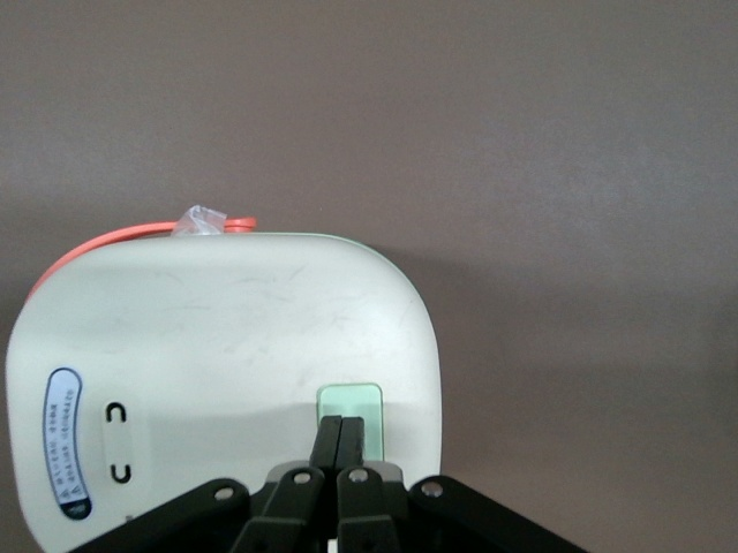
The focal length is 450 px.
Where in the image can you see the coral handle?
(127, 235)

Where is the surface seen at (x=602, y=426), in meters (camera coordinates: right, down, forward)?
(0.190, 0.125, 0.367)

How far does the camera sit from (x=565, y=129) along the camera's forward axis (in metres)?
0.346

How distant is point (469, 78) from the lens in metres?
0.343

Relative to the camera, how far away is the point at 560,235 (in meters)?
0.354

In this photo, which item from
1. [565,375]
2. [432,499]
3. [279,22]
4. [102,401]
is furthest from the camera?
[565,375]

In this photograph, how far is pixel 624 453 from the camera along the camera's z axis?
369 mm

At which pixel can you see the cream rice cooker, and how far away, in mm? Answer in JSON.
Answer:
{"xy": [231, 346], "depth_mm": 173}

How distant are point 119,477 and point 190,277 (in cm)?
8.7

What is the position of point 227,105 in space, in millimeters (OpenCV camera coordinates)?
(-115, -135, 346)

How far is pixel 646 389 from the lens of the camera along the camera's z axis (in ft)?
1.194

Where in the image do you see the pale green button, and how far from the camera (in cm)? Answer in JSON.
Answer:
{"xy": [349, 402], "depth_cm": 17.7}

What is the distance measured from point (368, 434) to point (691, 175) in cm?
33.7

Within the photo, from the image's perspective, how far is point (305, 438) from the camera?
0.177 meters

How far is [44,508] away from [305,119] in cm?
28.7

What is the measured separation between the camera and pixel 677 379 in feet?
1.191

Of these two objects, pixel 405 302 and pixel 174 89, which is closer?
pixel 405 302

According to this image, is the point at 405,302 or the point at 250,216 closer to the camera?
the point at 405,302

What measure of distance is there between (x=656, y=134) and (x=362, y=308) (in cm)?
30.8

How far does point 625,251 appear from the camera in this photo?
35.4 centimetres
